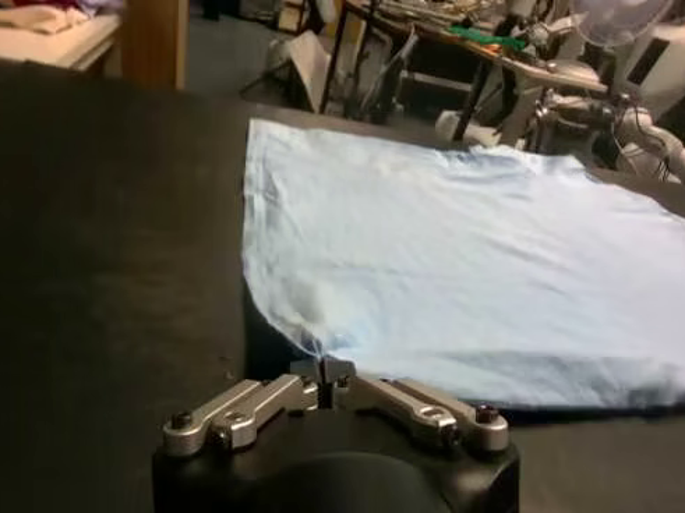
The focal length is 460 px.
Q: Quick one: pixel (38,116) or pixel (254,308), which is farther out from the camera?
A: Pixel (38,116) lies farther out.
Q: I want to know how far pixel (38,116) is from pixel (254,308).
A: I'd say 32.8 centimeters.
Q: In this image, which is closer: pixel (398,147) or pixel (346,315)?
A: It's pixel (346,315).
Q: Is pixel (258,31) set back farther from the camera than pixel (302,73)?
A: yes
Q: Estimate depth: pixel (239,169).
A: About 44.1 centimeters.
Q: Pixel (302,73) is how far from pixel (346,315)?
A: They're about 309.0 centimeters apart.
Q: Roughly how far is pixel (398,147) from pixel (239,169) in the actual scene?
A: 22.2 centimeters
